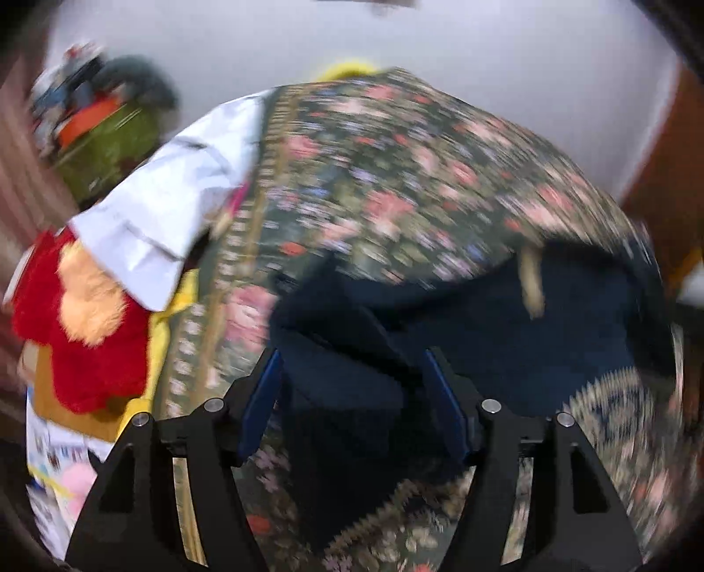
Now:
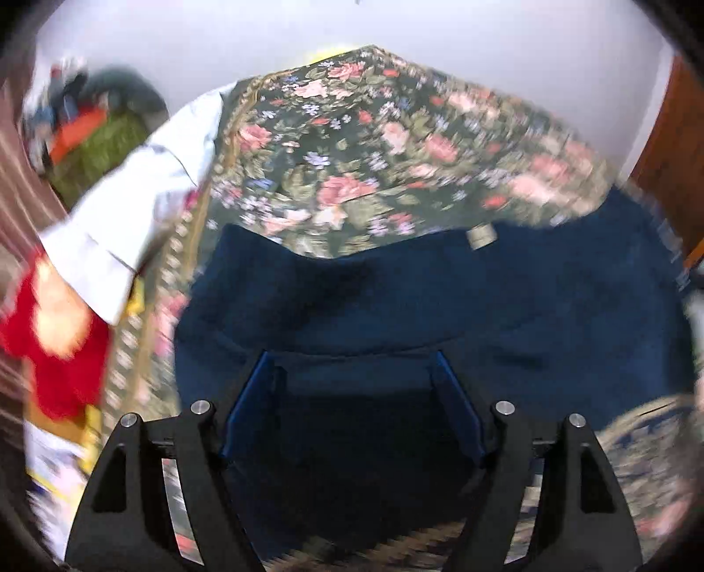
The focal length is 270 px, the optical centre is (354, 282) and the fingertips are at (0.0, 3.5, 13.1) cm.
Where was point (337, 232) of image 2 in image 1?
[395, 243]
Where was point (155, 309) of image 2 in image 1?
[223, 298]
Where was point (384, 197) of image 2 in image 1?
[424, 215]
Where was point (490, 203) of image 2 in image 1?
[510, 227]
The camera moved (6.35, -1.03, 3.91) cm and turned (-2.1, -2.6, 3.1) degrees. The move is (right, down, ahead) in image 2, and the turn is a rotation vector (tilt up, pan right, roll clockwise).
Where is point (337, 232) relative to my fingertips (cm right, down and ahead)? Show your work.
In image 1: (395, 243)
Lens distortion: small
With the camera's turn undone = (395, 243) rotated by (2.1, 2.6, -3.1) degrees = (405, 230)
Disparity in x = 405 - 337 = 68 px
Pixels from centre = 405 - 354 = 51 px
Depth = (focal length × move right - pixels from centre × move ahead) / disparity = (270 × 6.35 - 51 × 3.91) / 68 = (1714.5 - 199.41) / 68 = 1515.09 / 68 = 22.3 cm
Right of the camera = (x - centre x) × depth / focal length = (337 - 354) × 22.3 / 270 = -1.4 cm
Down from the camera = (y - centre y) × depth / focal length = (232 - 282) × 22.3 / 270 = -4.1 cm
Offset = (right, down, depth) - fingertips = (-1.4, -4.1, 22.3) - (0.0, 3.5, 13.1) = (-1.4, -7.6, 9.2) cm
Would closing now pinch that exact spot? no
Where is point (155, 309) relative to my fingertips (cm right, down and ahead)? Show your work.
In image 1: (223, 298)
Lens distortion: too large to triangulate
Estimated depth ≈ 18.2 cm
Right of the camera ≈ -16.8 cm
Down from the camera ≈ 2.2 cm
Offset = (right, down, depth) - fingertips = (-16.8, 2.2, 18.2) - (0.0, 3.5, 13.1) = (-16.8, -1.3, 5.1) cm
Would closing now pinch that exact spot? no
